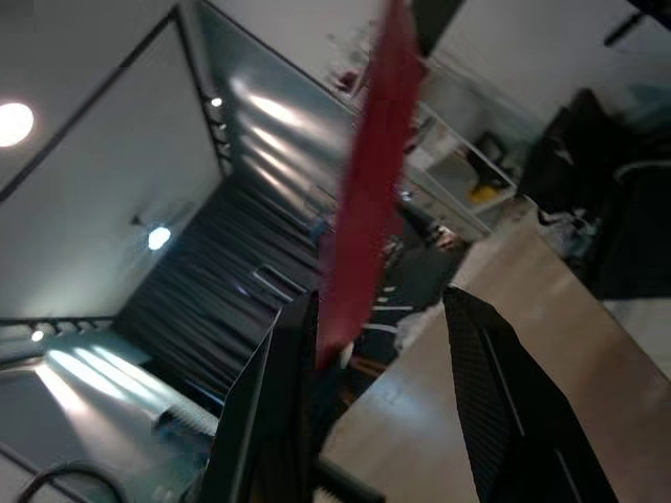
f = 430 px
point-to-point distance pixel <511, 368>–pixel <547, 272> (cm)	48
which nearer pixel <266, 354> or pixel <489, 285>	pixel <266, 354>
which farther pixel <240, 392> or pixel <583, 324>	pixel <583, 324>
